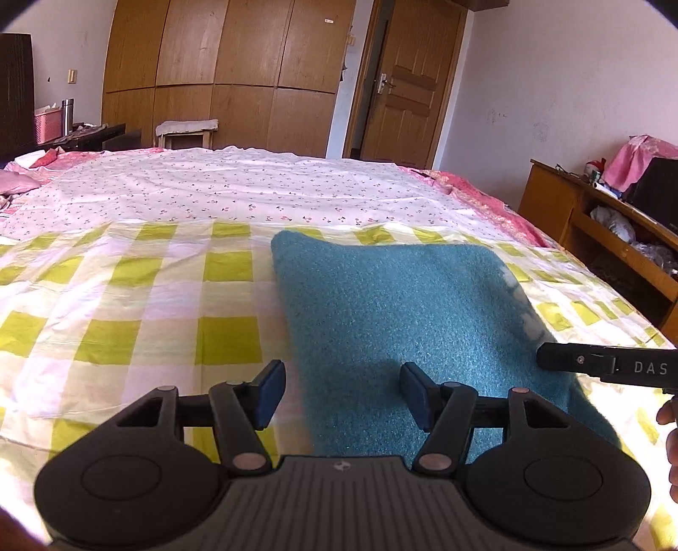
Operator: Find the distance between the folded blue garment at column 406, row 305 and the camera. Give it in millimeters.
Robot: 211 millimeters.
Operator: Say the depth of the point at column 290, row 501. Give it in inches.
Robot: 1.9 inches.
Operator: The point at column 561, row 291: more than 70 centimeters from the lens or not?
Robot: No.
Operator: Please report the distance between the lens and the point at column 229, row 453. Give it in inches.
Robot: 2.4 inches.
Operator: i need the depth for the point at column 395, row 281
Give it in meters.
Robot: 0.230 meters.
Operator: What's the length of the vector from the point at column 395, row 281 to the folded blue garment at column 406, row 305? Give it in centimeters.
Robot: 2.6 centimeters.
